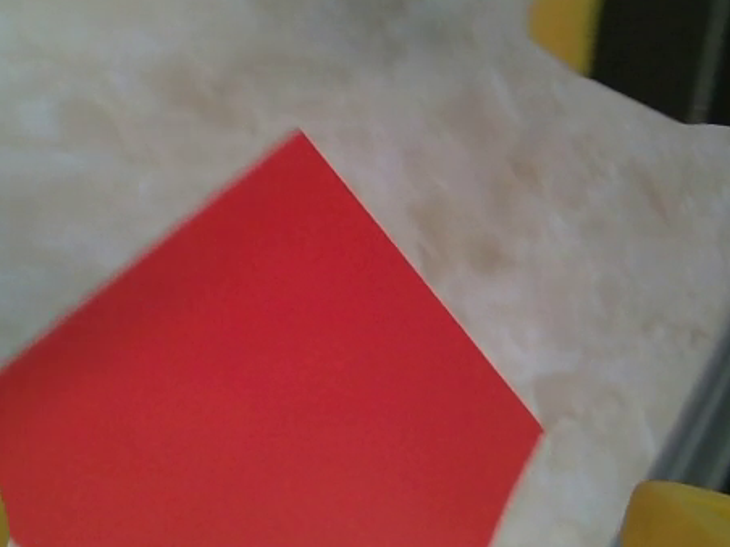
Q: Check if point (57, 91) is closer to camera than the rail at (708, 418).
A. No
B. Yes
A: B.
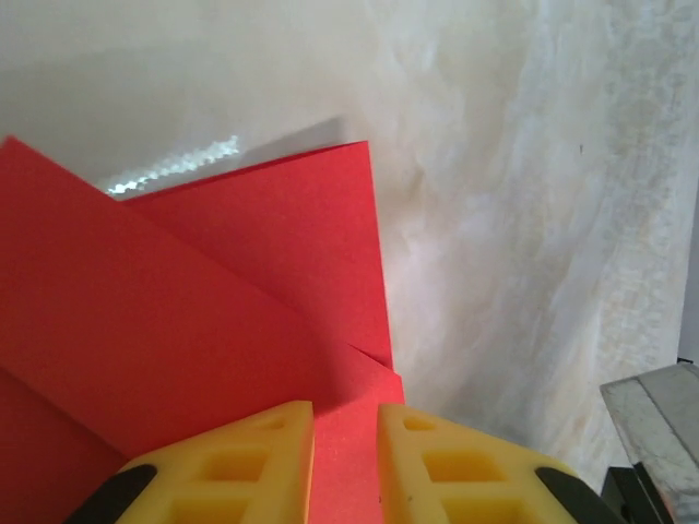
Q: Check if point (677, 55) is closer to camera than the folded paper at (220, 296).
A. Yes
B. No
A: B.
